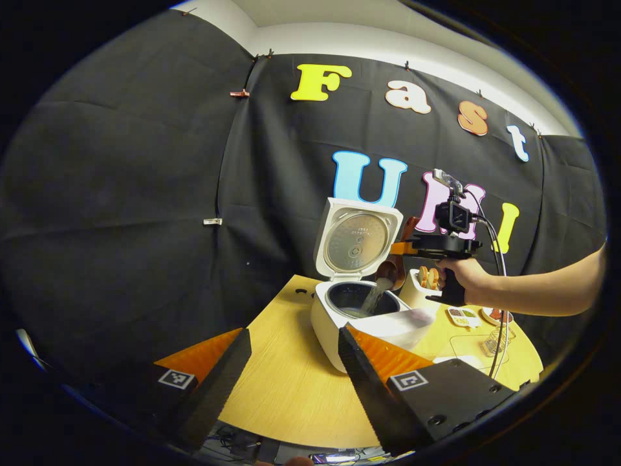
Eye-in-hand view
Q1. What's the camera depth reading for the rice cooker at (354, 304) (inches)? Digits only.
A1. 23.1

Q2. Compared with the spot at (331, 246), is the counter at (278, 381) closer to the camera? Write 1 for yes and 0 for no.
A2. 1

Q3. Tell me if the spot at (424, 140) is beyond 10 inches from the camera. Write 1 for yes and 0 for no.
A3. 1

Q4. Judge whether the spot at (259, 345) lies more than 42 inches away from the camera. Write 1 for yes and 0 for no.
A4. 0

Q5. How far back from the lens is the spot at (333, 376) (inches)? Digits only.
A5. 13.9

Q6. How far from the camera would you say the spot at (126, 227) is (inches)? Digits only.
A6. 17.4

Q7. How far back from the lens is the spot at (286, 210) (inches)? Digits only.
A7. 34.6

